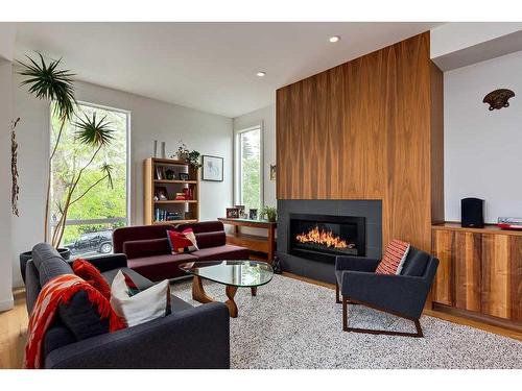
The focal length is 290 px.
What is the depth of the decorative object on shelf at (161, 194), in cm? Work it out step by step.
Edges: (161, 186), (161, 200)
Physical span: about 24.9 cm
Span in the image = 200 - 186 = 14 px
Distance from the camera = focal length * physical span / span in the image = 290 * 24.9 / 14 = 515.8 cm
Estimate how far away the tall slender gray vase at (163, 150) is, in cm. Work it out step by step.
Edges: (163, 141), (163, 158)
Physical span: about 29.8 cm
Span in the image = 158 - 141 = 17 px
Distance from the camera = focal length * physical span / span in the image = 290 * 29.8 / 17 = 508.4 cm
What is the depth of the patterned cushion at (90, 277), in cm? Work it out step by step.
Edges: (72, 261), (110, 290)
Physical span: about 30.5 cm
Span in the image = sqrt((110 - 72)^2 + (290 - 261)^2) = 48 px
Distance from the camera = focal length * physical span / span in the image = 290 * 30.5 / 48 = 184.3 cm
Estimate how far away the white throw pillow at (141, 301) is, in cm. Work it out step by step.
Edges: (110, 295), (169, 295)
Physical span: about 29.3 cm
Span in the image = 169 - 110 = 59 px
Distance from the camera = focal length * physical span / span in the image = 290 * 29.3 / 59 = 144.0 cm
